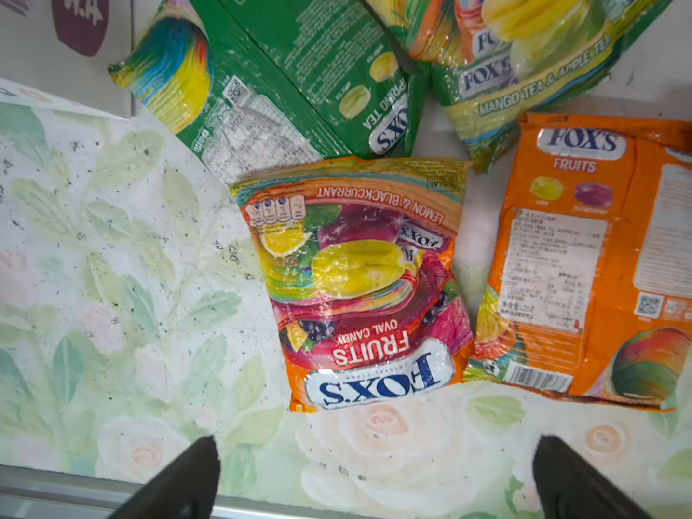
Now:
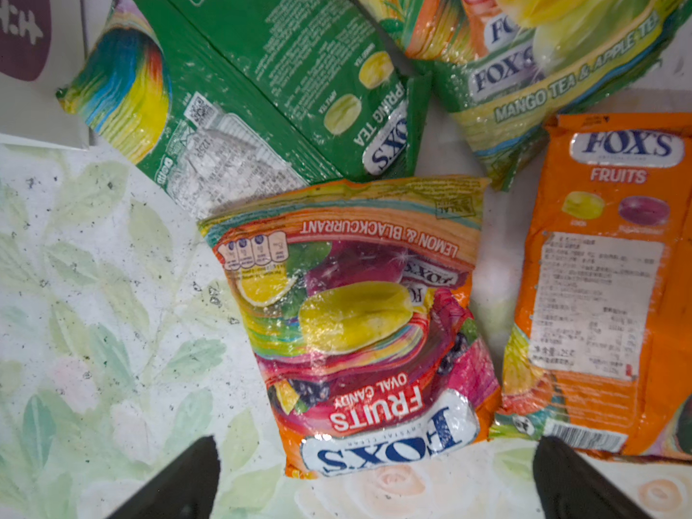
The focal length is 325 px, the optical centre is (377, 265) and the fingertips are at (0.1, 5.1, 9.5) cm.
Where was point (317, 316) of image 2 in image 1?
[327, 266]
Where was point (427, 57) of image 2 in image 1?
[426, 59]
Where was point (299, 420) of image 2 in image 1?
[305, 357]
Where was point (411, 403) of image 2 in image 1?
[399, 344]
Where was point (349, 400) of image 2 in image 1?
[349, 338]
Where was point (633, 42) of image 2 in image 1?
[589, 58]
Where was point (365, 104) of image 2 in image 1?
[373, 94]
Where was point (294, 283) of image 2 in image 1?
[310, 238]
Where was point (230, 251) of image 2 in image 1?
[256, 210]
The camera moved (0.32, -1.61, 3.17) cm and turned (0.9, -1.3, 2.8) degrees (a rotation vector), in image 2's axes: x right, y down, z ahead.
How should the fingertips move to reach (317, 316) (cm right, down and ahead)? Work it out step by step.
Same point in image 1: (327, 266)
Lens distortion: small, but non-square pixels can throw off triangulation
Depth ≈ 14.1 cm
Right of the camera = (x - centre x) * depth / focal length = (317 - 377) * 14.1 / 325 = -2.6 cm
Down from the camera = (y - centre y) * depth / focal length = (316 - 265) * 14.1 / 325 = 2.2 cm
Offset = (right, down, depth) - fingertips = (-2.6, 2.2, 14.1) - (0.1, 5.1, 9.5) = (-2.7, -2.9, 4.6) cm
Is that point where the fingertips would close? no
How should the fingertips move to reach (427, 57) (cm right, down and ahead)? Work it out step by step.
Same point in image 1: (426, 59)
Lens distortion: small
Corrected for the turn = (426, 59) rotated by (-0.9, 1.3, -2.8) degrees = (423, 63)
Disparity in y = 63 - 57 = 6 px, too small to triangulate
Depth ≈ 13.7 cm
Right of the camera ≈ 2.1 cm
Down from the camera ≈ -8.2 cm
Offset = (right, down, depth) - fingertips = (2.1, -8.2, 13.7) - (0.1, 5.1, 9.5) = (2.0, -13.3, 4.2) cm
Is that point where the fingertips would close? no
